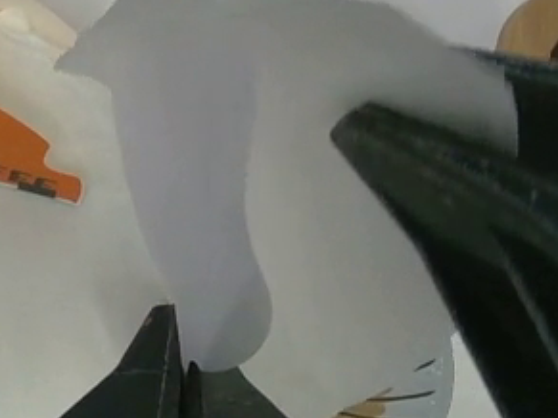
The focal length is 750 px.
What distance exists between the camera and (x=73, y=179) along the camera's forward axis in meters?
0.439

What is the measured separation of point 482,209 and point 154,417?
0.199 feet

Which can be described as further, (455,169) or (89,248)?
(89,248)

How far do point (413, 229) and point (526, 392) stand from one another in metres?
0.036

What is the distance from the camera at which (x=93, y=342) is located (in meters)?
0.468

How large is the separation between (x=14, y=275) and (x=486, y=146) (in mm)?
381

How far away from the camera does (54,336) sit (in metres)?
0.459

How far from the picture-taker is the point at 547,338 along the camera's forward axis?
125 mm

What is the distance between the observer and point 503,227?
4.72 inches

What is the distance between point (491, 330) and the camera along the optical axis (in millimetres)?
142

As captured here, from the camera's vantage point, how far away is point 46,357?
0.455 meters

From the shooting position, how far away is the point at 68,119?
415 millimetres

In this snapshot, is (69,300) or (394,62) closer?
(394,62)

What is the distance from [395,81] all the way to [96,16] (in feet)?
1.346

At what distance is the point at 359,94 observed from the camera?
140 millimetres

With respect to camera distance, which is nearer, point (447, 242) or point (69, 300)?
point (447, 242)

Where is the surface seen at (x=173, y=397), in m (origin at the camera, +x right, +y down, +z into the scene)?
(-0.014, 0.025, 0.097)

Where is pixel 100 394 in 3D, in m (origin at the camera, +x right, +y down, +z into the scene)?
(-0.024, 0.025, 0.097)

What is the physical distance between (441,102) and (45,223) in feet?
1.233

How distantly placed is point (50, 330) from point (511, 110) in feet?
1.262

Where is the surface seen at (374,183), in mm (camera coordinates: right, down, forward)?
(17, -5, 140)
